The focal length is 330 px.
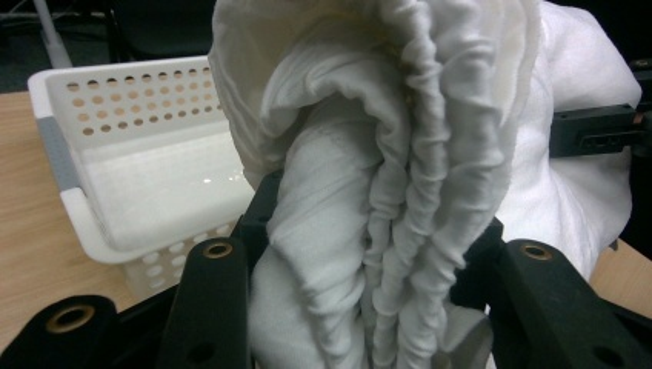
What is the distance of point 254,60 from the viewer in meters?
0.087

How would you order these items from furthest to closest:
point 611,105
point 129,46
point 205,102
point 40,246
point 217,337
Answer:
point 129,46
point 205,102
point 40,246
point 611,105
point 217,337

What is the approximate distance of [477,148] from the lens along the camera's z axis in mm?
58

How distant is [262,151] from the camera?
0.319 feet

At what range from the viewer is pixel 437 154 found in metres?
0.061

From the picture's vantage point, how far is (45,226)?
0.264 metres

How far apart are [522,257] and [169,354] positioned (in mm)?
67

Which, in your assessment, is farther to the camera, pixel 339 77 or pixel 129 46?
pixel 129 46

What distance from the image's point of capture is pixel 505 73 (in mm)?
63

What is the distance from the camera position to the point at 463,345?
70mm

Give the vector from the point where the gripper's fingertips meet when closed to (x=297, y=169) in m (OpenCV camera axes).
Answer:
(-0.016, -0.011, -0.039)

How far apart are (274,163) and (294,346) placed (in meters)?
0.052

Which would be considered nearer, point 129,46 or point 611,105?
point 611,105

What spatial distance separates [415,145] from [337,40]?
2.8 cm

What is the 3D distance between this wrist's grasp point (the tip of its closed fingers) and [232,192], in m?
0.241

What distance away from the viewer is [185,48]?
904mm

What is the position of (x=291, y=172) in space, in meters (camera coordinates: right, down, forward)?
(-0.008, -0.003, 0.075)

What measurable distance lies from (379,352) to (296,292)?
2.4 centimetres

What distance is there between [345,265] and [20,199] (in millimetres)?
331

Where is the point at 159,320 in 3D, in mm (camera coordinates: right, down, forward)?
(-34, 28, 67)

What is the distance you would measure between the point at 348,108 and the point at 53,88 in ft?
1.031

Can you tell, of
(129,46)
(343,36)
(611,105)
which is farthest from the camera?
(129,46)

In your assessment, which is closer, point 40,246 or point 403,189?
point 403,189

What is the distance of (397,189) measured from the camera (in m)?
0.068

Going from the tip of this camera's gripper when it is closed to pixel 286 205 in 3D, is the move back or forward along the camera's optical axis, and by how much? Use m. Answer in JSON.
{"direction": "back", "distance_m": 0.041}

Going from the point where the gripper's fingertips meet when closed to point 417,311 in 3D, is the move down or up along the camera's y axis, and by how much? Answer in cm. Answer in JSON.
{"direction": "down", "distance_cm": 1.9}

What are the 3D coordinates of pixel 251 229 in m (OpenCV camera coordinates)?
(-0.018, 0.011, 0.079)
